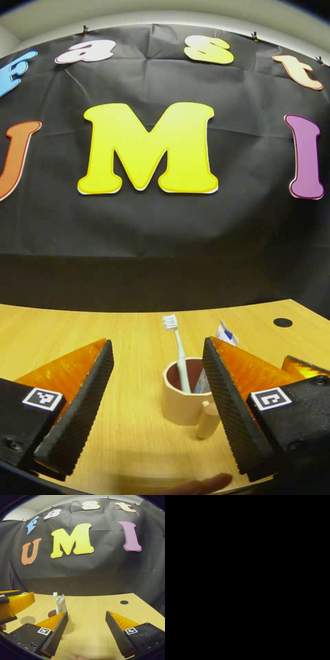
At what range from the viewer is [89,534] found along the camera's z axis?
47.6 cm

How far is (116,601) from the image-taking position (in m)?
0.409

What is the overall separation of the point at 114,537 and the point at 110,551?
125mm

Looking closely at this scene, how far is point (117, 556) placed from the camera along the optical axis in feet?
1.481

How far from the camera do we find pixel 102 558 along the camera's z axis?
1.579 ft

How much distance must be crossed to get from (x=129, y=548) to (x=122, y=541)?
0.221 feet

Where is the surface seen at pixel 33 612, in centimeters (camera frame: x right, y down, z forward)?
(-27.7, 21.3, 31.5)

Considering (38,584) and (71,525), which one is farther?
(38,584)

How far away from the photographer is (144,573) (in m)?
0.418

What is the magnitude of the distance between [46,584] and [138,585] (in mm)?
740

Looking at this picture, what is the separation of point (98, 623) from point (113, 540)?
0.547m

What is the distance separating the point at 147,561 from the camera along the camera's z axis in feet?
1.277

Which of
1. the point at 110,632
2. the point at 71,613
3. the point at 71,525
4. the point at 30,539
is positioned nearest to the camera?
the point at 110,632

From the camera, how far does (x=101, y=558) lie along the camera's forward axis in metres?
0.484

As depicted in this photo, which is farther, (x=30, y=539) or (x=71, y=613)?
(x=30, y=539)

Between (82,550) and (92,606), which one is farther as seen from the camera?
(82,550)

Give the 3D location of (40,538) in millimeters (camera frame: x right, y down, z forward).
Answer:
(-413, -433, 569)

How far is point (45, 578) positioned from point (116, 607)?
1.897 feet

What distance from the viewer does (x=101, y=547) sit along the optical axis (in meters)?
0.470

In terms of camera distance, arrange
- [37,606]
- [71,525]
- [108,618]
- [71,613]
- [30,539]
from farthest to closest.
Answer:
[30,539] > [71,525] > [37,606] > [71,613] > [108,618]

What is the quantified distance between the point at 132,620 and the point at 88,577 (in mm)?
406

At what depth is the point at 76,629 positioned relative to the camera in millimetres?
215

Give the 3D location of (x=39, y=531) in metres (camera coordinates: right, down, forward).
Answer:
(-0.462, -0.545, 0.568)
